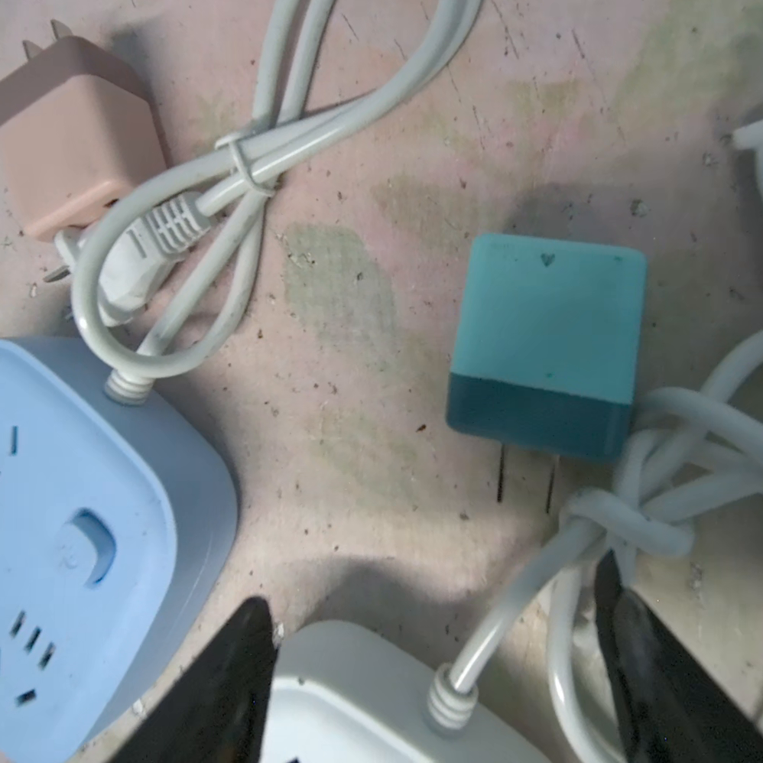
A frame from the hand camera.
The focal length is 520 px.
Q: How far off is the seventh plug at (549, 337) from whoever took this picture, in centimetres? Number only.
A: 11.6
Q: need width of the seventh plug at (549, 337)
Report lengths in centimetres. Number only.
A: 4.0
